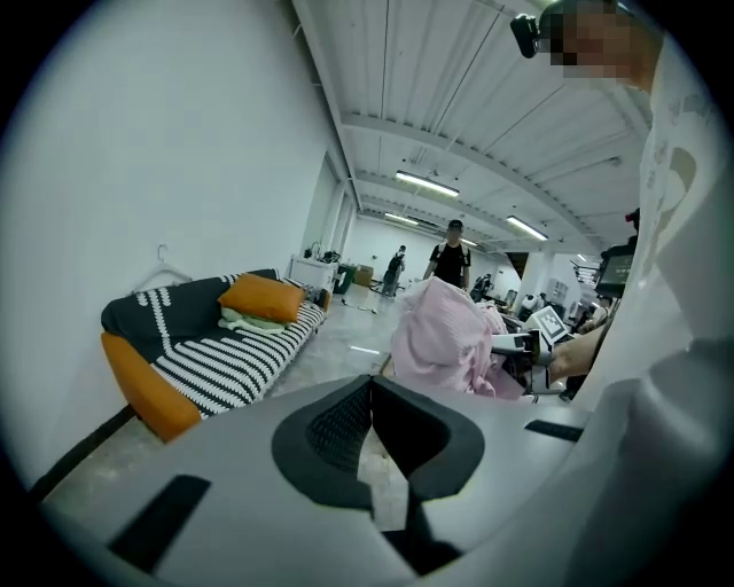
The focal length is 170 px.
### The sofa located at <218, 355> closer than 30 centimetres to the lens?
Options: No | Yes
No

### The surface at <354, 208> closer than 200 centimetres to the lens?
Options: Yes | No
No

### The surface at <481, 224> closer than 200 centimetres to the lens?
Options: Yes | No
No

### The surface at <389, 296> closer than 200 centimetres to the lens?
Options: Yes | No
No

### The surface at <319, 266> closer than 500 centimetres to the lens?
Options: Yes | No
Yes

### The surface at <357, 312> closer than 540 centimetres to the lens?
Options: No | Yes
Yes

